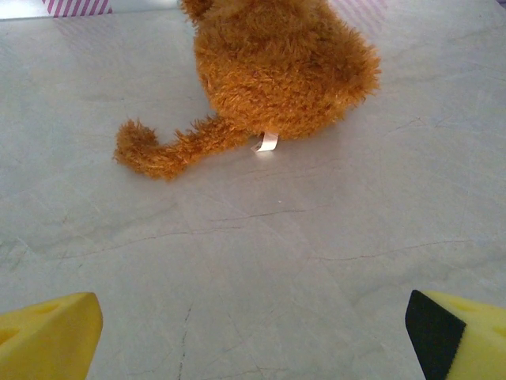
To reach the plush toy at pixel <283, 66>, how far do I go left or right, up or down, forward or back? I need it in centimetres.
right 1.6 cm; up 5.9 cm; forward 11.2 cm
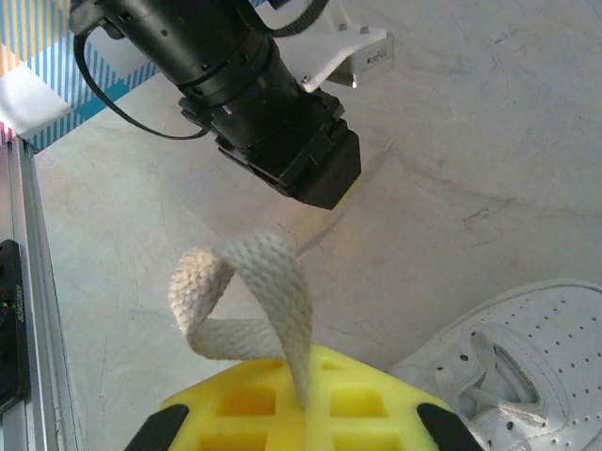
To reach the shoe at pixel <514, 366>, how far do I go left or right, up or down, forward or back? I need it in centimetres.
right 10.1 cm; down 6.3 cm; forward 5.8 cm
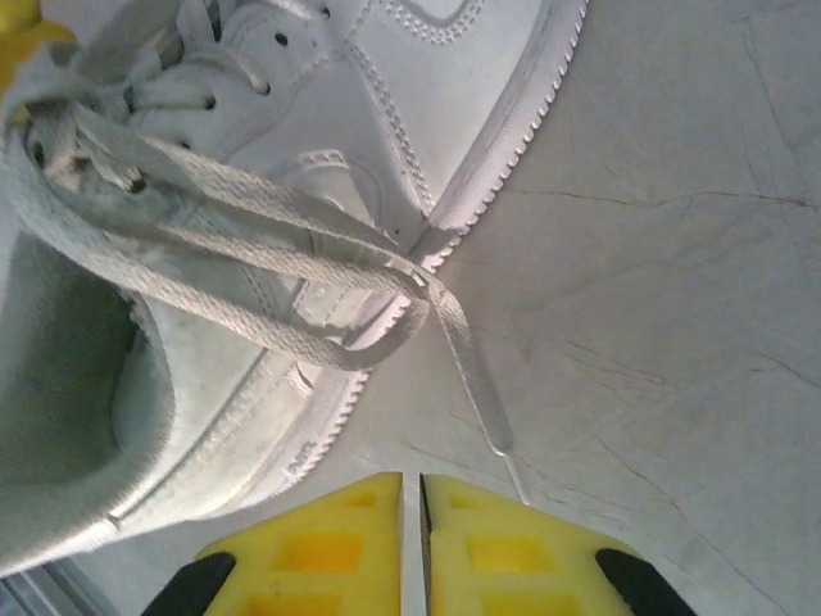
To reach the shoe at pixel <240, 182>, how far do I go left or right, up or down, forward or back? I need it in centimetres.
left 3.8 cm; up 4.9 cm; forward 4.3 cm
